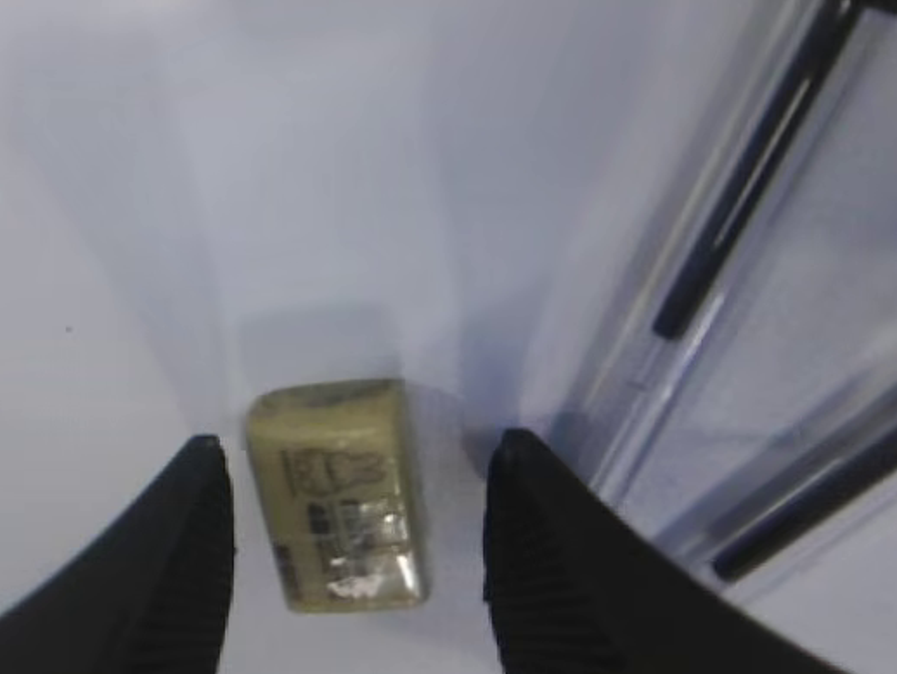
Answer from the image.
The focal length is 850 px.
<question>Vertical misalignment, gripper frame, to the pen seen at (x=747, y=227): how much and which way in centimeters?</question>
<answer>Up by 3.4 centimetres.</answer>
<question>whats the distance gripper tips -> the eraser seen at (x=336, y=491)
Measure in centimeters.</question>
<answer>0.5 centimetres.</answer>
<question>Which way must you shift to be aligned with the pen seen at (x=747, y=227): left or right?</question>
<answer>Right.</answer>
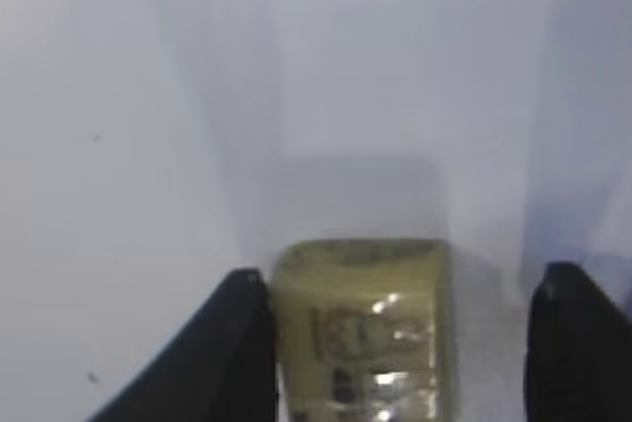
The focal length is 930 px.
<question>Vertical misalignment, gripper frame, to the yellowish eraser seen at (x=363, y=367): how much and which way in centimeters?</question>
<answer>Down by 0.8 centimetres.</answer>
